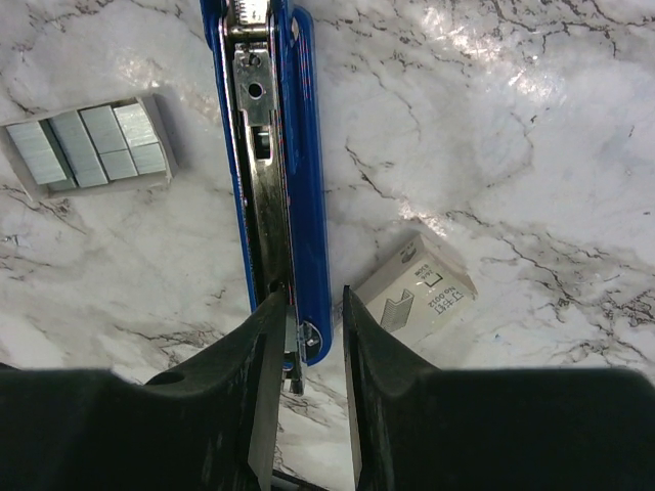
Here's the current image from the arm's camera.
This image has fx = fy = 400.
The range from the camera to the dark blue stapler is 13.8 cm.
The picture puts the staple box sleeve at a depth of 16.2 cm.
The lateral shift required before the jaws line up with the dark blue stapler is 0.5 cm to the left.
